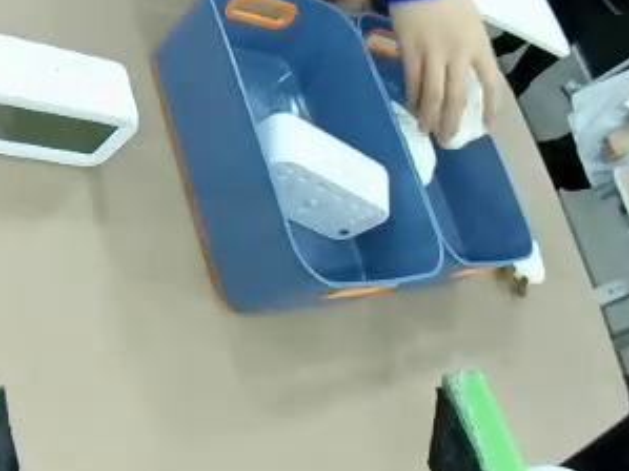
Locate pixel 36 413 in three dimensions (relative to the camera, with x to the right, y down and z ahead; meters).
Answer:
(-0.169, 0.112, 0.440)

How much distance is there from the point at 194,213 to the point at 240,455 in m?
0.19

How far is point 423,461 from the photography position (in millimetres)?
692

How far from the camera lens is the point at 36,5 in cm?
56.5

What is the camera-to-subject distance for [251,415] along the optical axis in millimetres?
565

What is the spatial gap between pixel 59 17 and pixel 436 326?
0.48 meters

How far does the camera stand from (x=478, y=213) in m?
0.86

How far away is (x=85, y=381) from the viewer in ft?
1.56

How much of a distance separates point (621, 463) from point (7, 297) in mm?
1897

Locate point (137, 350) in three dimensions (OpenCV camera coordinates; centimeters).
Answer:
(-12.1, 8.0, 51.5)

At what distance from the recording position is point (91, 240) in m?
0.52

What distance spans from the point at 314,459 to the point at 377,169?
0.25 meters

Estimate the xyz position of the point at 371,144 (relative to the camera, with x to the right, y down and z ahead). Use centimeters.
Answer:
(5.4, -8.6, 71.6)

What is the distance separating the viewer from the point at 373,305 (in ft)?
2.39

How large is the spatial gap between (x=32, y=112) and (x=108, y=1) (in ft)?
0.70

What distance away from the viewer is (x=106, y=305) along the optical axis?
51.0 cm

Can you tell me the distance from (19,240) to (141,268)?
0.322ft

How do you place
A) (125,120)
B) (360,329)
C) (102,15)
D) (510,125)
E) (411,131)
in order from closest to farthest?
(125,120)
(102,15)
(360,329)
(411,131)
(510,125)

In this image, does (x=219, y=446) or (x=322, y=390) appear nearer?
(x=219, y=446)

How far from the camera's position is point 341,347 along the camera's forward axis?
672mm

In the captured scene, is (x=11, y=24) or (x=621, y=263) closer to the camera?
(x=11, y=24)

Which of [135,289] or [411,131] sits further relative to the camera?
[411,131]

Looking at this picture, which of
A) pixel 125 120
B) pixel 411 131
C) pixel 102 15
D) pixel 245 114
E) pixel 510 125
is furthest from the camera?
pixel 510 125
